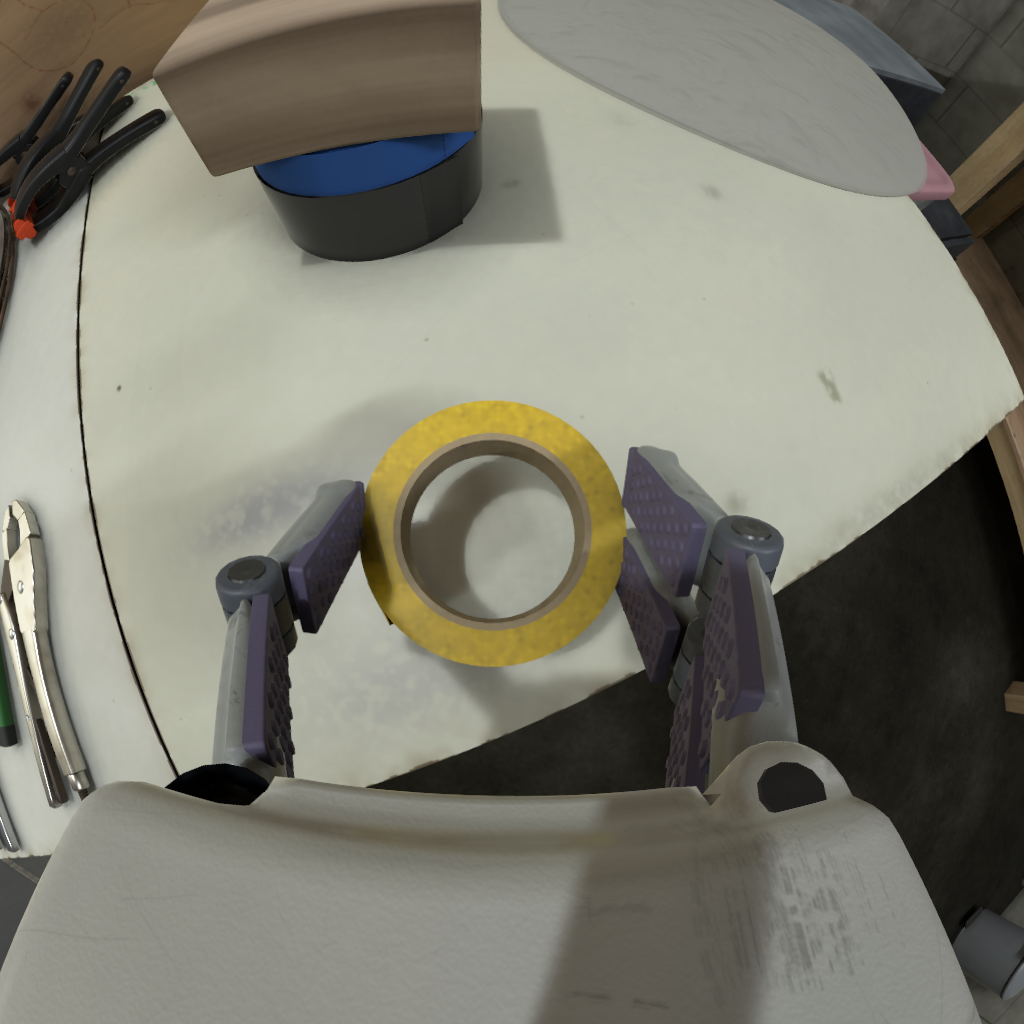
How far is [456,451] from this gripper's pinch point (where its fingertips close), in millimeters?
32

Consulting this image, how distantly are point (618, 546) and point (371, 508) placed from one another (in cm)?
7.3

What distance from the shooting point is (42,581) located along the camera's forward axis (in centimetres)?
17.8

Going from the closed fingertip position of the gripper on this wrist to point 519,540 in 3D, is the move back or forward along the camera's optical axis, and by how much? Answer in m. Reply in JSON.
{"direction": "forward", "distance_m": 0.067}

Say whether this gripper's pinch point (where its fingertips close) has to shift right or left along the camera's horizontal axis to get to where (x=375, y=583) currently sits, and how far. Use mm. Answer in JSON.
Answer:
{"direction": "left", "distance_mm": 34}

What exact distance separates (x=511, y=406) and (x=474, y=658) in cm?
7.5

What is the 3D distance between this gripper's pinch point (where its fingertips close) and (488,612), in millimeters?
71

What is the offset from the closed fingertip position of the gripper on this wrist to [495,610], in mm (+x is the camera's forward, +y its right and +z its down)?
(62, -1, 33)

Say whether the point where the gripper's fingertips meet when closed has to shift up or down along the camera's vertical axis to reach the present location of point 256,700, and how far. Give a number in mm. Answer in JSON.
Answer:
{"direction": "down", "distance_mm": 21}

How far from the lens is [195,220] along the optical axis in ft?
0.71

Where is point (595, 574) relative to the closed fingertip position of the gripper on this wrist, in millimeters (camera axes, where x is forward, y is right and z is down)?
(9, 29, 12)

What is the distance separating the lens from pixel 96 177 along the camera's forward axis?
8.88 inches

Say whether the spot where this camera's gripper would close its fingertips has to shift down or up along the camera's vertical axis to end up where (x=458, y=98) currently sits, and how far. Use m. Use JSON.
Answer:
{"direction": "up", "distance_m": 0.150}

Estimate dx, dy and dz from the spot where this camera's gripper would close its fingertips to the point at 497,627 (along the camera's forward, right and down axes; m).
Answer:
(0.006, 0.001, 0.026)

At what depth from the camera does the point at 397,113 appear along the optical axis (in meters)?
0.13

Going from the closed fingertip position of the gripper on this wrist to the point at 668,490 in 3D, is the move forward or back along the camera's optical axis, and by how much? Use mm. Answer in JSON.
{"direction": "back", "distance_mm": 23}

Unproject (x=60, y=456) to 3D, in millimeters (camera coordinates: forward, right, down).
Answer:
(193, -255, -31)

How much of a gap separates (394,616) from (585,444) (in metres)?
0.07

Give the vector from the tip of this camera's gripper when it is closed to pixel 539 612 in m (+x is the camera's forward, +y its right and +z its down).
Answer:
(0.007, 0.013, 0.022)

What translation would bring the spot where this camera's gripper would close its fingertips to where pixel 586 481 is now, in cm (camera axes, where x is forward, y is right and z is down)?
(1.3, 2.7, -1.5)
